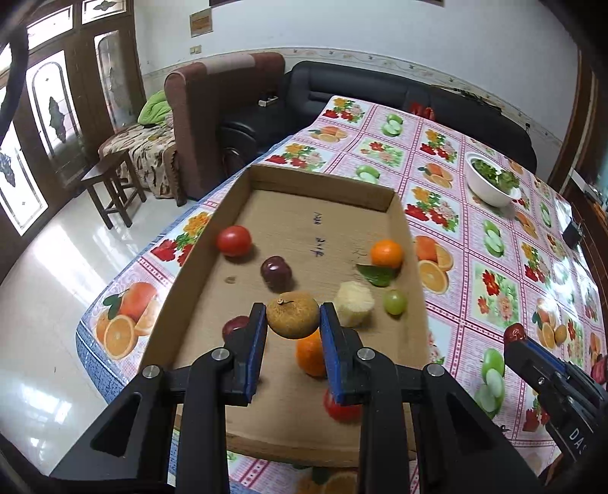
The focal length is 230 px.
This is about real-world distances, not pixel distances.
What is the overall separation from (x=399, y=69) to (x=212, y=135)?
4.469 ft

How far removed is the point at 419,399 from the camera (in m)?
0.061

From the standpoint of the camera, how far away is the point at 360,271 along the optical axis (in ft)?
0.782

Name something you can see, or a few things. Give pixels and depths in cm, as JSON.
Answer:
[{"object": "brown fruit", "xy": [291, 314], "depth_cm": 10.8}, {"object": "cardboard tray", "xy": [395, 198], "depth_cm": 28.4}]

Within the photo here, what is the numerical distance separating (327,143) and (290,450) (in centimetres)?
48.1

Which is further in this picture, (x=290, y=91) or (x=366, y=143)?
(x=290, y=91)

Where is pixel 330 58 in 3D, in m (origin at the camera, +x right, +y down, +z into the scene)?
(0.285, -1.430, 1.310)

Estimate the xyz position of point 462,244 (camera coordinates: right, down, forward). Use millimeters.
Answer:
(247, -6, 275)

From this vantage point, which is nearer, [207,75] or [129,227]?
[207,75]

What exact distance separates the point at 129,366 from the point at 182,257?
0.438ft

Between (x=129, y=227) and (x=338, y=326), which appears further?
(x=129, y=227)

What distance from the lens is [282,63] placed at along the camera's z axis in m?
1.422

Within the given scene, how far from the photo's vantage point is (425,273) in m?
0.245

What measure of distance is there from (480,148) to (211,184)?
1.471 m

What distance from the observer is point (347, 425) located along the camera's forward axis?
5.50 inches

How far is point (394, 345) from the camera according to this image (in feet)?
0.608

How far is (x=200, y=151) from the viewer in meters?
1.238

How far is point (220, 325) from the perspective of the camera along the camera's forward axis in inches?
7.57
